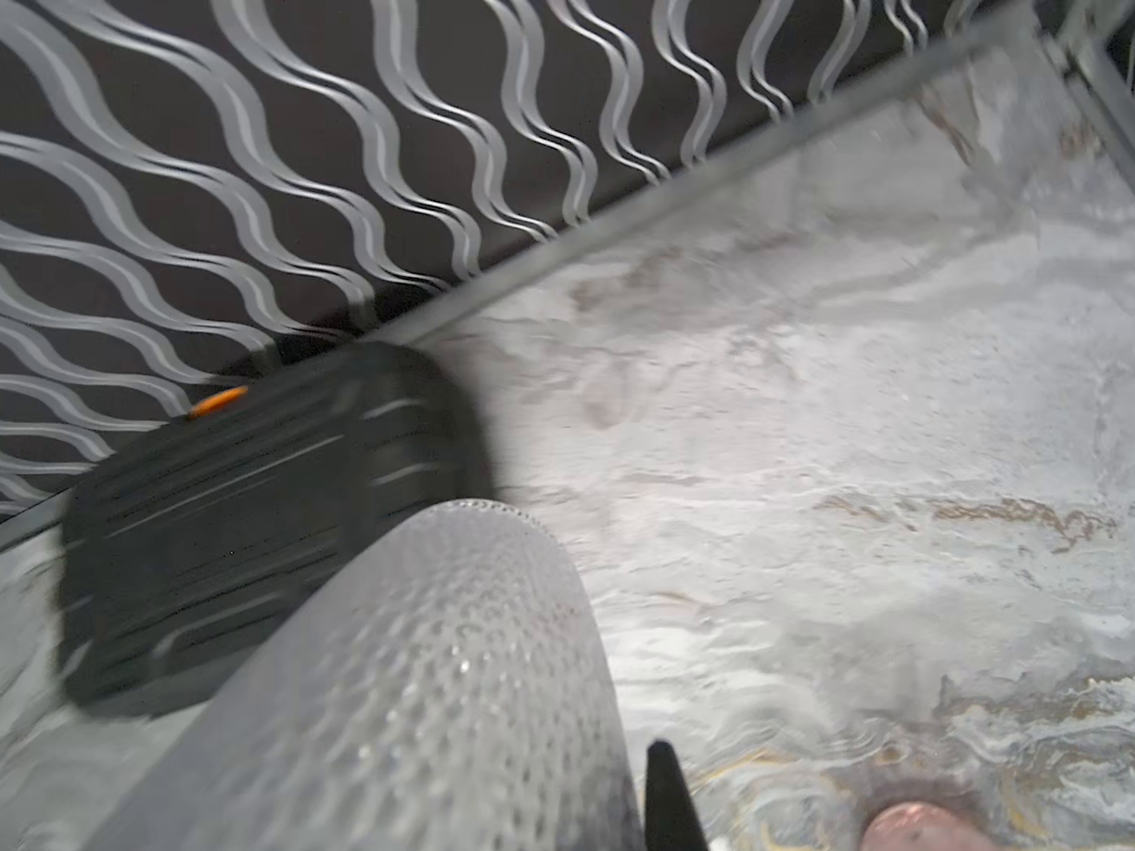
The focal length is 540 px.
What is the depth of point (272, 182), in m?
0.303
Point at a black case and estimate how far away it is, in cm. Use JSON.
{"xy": [228, 511], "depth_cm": 27.9}
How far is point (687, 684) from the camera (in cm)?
26.9
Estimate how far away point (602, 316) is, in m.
0.322
